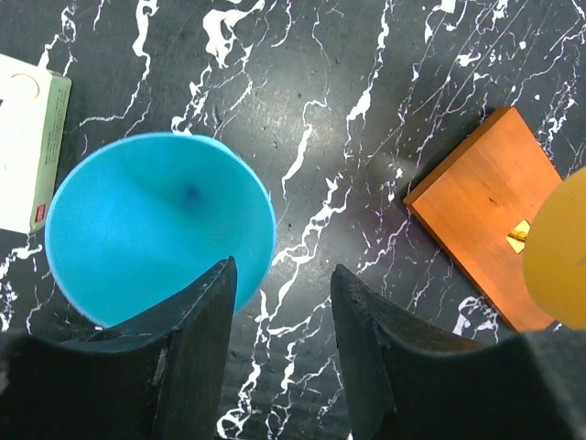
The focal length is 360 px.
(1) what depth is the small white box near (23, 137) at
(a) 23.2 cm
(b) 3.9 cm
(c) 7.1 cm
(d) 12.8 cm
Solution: (a) 23.2 cm
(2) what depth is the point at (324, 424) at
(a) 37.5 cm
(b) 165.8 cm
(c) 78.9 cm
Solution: (a) 37.5 cm
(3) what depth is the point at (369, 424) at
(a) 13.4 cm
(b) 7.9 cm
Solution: (b) 7.9 cm
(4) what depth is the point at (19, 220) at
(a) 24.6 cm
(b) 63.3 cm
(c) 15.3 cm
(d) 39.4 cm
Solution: (a) 24.6 cm
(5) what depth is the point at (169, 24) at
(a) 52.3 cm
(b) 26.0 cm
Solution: (b) 26.0 cm
